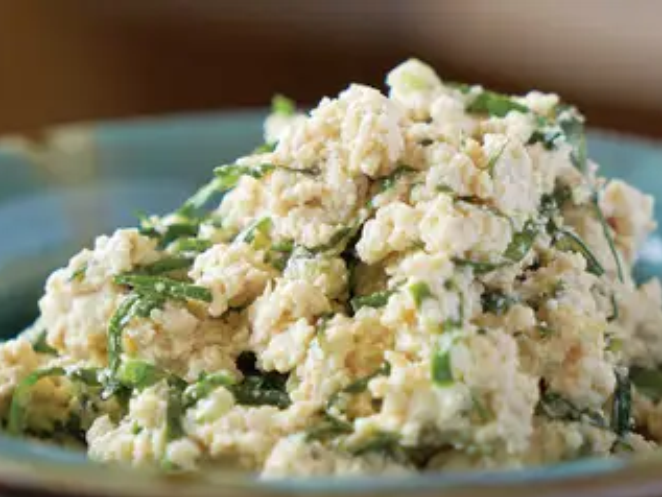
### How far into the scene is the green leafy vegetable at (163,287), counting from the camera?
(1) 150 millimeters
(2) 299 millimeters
2

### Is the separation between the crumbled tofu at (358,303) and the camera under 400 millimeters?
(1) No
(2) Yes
2

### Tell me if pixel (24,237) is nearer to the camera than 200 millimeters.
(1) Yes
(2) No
2

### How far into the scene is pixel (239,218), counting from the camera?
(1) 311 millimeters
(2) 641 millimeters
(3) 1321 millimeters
1

